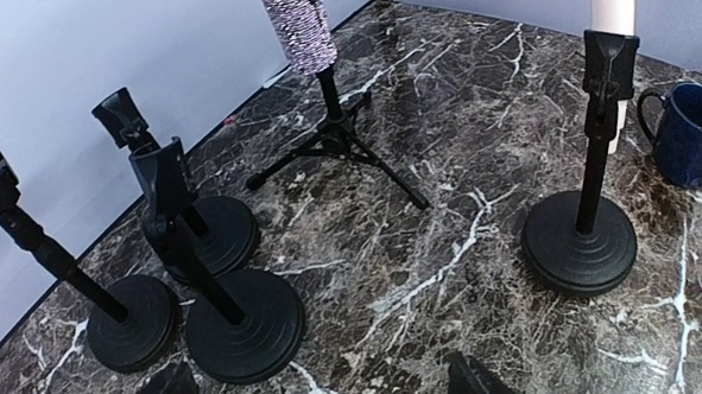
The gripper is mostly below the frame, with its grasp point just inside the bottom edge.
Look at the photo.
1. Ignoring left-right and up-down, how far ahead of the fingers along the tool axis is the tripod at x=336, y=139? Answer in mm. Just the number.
325
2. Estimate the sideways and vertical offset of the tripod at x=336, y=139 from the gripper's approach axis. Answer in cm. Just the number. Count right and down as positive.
[2.1, 5.4]
